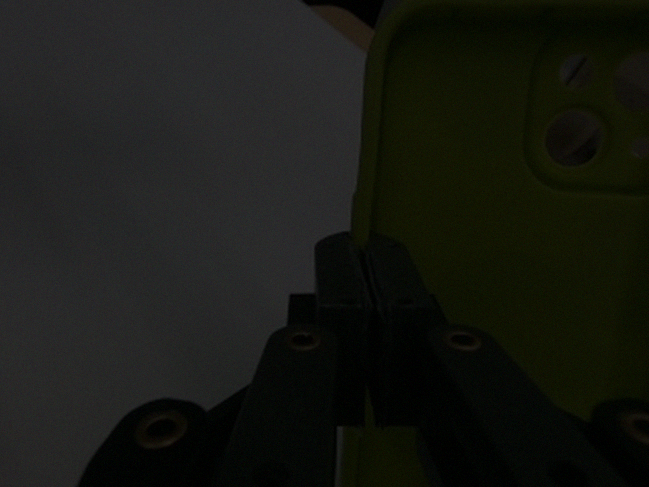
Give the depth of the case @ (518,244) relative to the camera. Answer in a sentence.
The depth of the case @ (518,244) is 3.9 in.

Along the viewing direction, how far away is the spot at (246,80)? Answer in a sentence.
Looking through the camera, the spot at (246,80) is about 14.5 in away.

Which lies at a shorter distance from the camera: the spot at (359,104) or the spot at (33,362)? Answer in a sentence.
Looking at the spot at (359,104) and the spot at (33,362), the camera sits closer to the spot at (33,362).

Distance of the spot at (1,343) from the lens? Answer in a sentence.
The depth at the spot at (1,343) is 7.1 in.

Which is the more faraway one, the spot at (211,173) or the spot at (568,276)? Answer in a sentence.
Between the spot at (211,173) and the spot at (568,276), the one lying at greater depth is the spot at (211,173).

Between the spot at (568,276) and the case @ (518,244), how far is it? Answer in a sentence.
The distance of the case @ (518,244) from the spot at (568,276) is about 0.6 in.

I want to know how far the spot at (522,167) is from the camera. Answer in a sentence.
Relative to the camera, the spot at (522,167) sits at a depth of 3.7 in.

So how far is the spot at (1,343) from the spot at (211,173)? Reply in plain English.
Straight-line distance, the spot at (1,343) to the spot at (211,173): 5.8 in.

